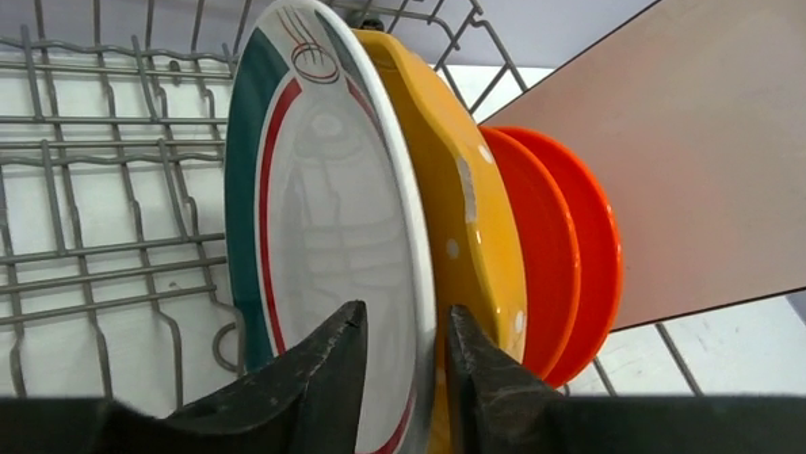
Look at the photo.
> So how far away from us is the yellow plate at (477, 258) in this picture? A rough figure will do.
Approximately 14 cm.
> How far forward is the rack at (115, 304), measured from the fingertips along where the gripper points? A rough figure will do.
Approximately 7 cm.
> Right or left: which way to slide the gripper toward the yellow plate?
Right.
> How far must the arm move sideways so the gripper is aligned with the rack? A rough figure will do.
15 cm left.
